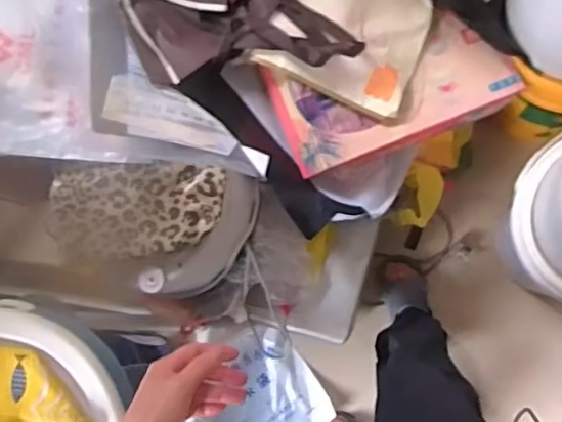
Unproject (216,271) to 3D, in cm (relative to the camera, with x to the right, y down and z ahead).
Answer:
(-10.9, 10.6, 102.8)

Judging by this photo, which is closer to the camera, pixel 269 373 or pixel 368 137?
pixel 368 137

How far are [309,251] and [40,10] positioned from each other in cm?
59.7

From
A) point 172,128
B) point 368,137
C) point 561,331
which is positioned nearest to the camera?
point 172,128

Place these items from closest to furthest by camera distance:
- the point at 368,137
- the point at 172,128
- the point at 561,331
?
the point at 172,128, the point at 368,137, the point at 561,331

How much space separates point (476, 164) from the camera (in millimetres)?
1382

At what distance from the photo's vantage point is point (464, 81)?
1.05 m

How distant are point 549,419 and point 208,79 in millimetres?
1057

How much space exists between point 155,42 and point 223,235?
1.038 feet

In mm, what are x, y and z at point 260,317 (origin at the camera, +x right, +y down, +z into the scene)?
(-38, 204, 1144)

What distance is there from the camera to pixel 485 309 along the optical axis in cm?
139.6

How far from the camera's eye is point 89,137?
0.87 m

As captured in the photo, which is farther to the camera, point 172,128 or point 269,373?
point 269,373

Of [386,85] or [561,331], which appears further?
[561,331]

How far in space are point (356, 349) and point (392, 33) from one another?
0.72 m

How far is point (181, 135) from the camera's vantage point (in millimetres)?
923

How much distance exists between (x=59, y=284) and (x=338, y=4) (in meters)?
0.68

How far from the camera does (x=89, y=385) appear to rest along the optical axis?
27.24 inches

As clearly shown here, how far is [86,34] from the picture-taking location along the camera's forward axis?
930 millimetres

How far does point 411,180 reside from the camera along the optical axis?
1.14 metres

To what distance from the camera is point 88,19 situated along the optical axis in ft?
3.07

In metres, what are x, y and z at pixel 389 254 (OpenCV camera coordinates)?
(0.260, 0.107, 1.448)

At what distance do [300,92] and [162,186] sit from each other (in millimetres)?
265
